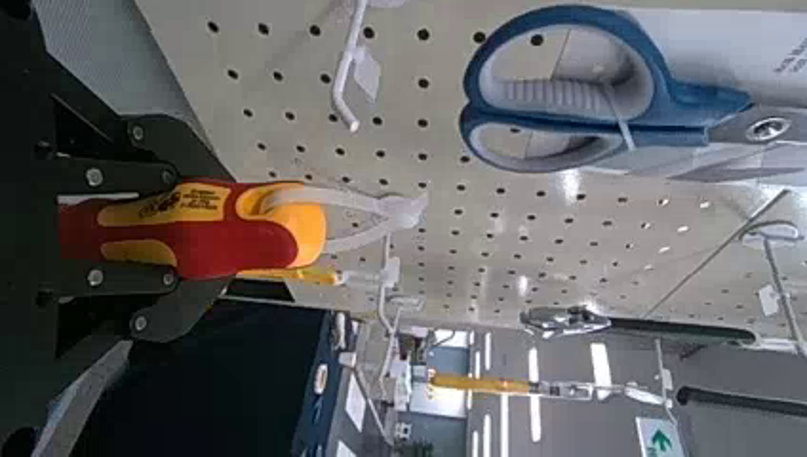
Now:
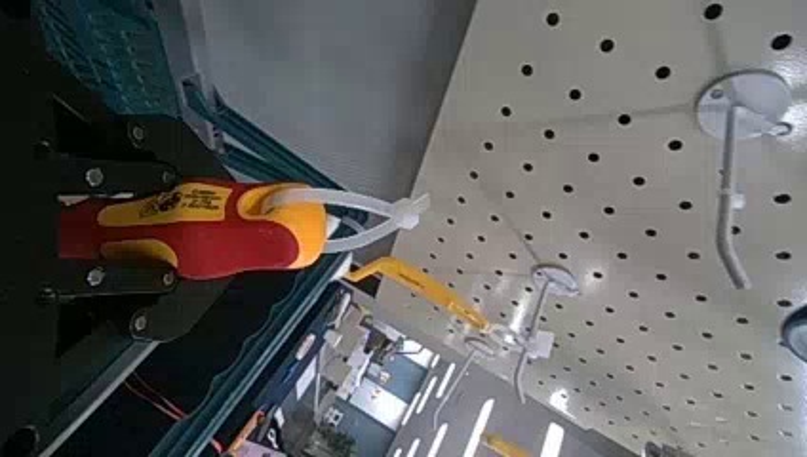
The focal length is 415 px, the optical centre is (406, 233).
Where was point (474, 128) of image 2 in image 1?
[229, 104]
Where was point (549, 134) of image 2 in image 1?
[280, 77]
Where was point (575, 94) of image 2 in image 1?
[265, 29]
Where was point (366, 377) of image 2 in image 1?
[415, 381]
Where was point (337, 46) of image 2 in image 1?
[97, 90]
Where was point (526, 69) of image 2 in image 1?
[215, 29]
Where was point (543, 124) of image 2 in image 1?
[269, 71]
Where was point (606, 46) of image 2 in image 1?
out of view
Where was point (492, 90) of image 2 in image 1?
[209, 62]
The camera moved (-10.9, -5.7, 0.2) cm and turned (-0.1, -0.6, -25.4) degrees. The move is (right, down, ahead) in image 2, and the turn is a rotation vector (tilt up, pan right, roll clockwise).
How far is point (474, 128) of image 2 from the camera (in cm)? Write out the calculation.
Same point in image 1: (229, 104)
Lens distortion: small
Corrected for the turn = (229, 104) rotated by (0.1, 0.6, 25.4) degrees = (306, 41)
Disparity in x = 306 − 474 = -168 px
Pixels from centre = 306 − 406 = -100 px
Depth = (focal length × move right − pixels from centre × move ahead) / disparity = (415 × (-10.9) − (-100) × 0.2) / (-168) = (-4523.5 − (-20)) / (-168) = -4503.5 / (-168) = 26.8 cm
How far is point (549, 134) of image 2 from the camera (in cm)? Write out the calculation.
Same point in image 1: (280, 77)
Lens distortion: small
Corrected for the turn = (280, 77) rotated by (0.1, 0.6, 25.4) degrees = (364, 39)
Disparity in x = 364 − 549 = -185 px
Pixels from centre = 364 − 406 = -42 px
Depth = (focal length × move right − pixels from centre × move ahead) / disparity = (415 × (-10.9) − (-42) × 0.2) / (-185) = (-4523.5 − (-8.4)) / (-185) = -4515.1 / (-185) = 24.4 cm
